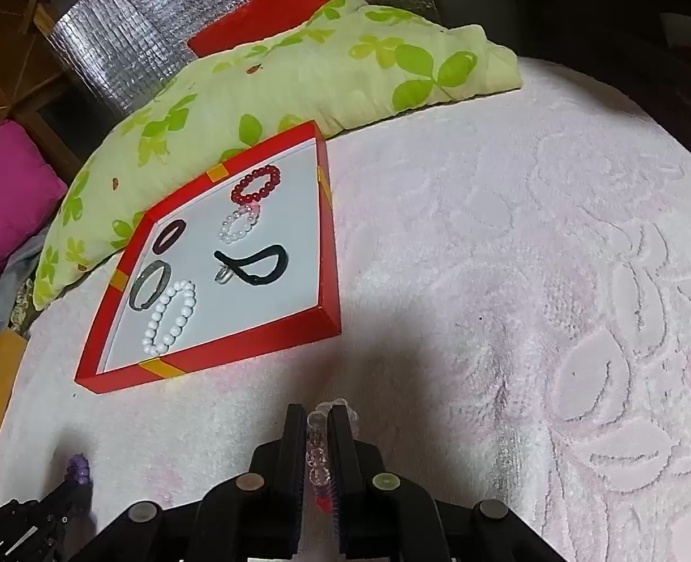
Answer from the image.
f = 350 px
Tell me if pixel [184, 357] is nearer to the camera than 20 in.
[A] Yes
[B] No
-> A
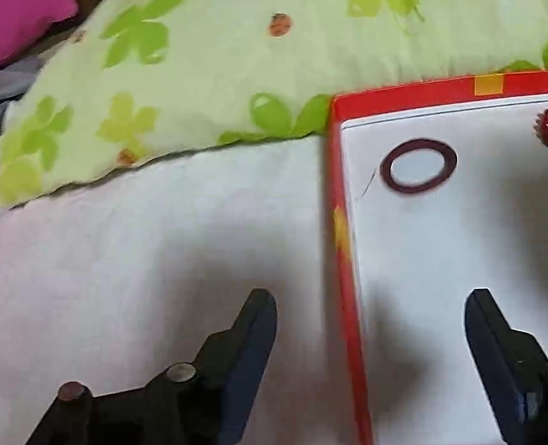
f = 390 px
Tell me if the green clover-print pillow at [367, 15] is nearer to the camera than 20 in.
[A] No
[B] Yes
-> B
